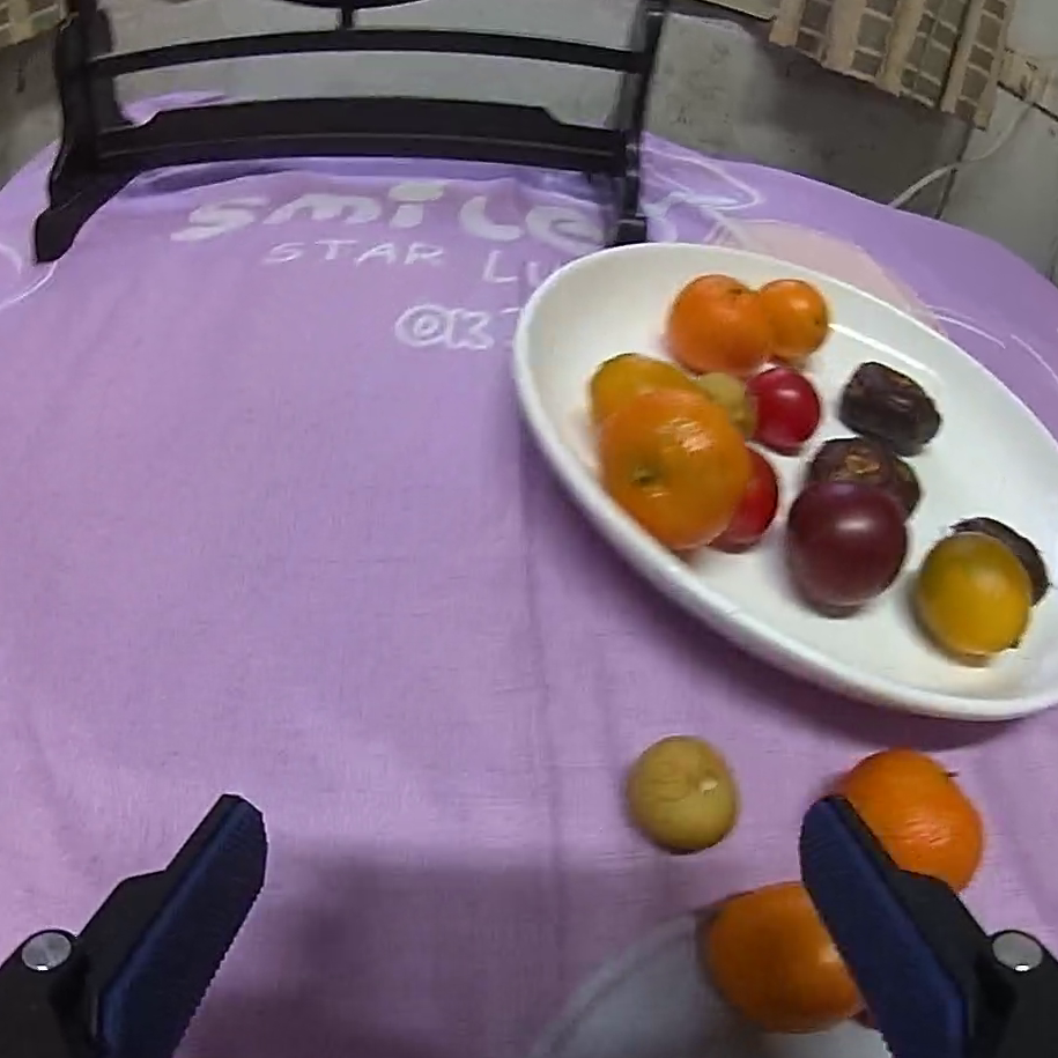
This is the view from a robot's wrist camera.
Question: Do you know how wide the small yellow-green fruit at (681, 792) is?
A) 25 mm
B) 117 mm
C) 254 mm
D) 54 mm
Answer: A

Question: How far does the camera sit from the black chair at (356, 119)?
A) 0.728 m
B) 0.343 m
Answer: B

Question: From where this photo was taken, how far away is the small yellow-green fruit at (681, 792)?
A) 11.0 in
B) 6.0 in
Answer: B

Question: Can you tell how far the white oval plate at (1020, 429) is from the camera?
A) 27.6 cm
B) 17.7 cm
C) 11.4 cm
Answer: A

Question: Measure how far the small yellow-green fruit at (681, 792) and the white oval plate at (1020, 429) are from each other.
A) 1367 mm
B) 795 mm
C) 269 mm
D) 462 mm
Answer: C

